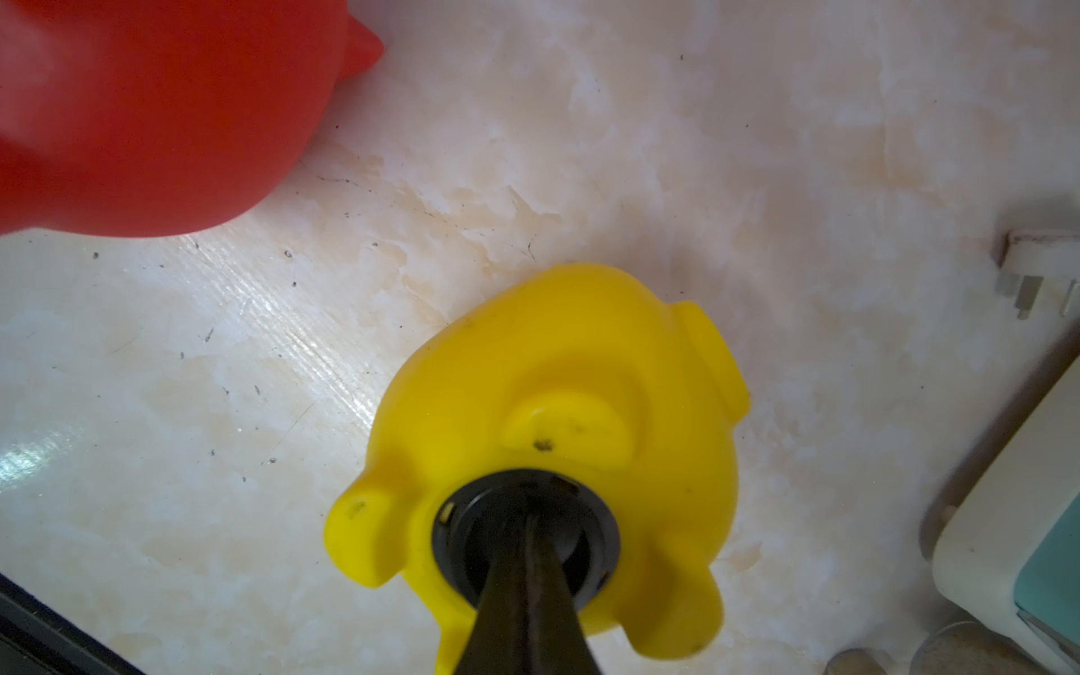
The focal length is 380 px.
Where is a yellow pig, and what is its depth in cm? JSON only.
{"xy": [556, 361], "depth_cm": 8.5}
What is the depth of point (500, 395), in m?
0.086
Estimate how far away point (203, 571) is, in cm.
18.3
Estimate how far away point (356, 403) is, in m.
0.177
